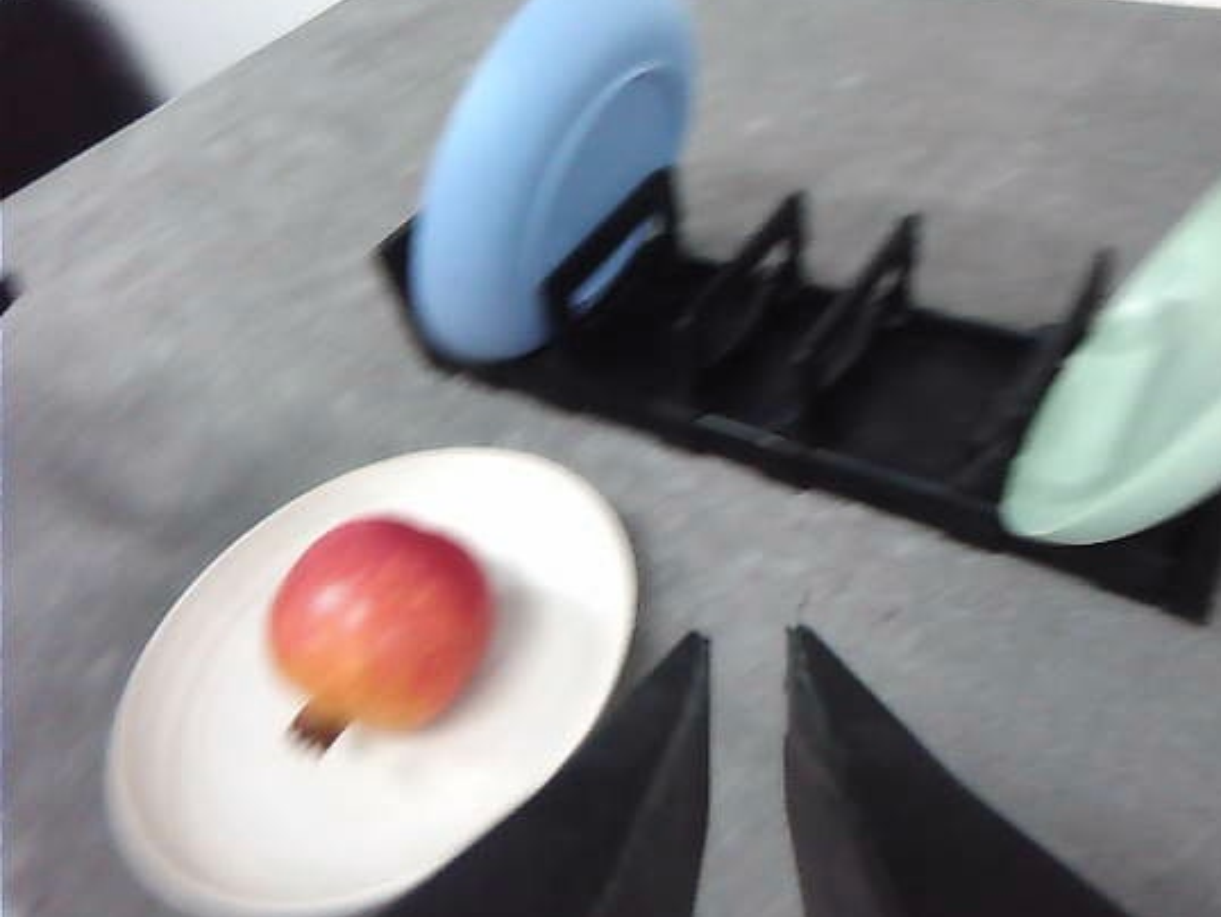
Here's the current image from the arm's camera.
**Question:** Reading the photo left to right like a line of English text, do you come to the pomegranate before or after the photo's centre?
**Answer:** Before

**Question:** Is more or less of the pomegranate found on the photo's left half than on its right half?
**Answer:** More

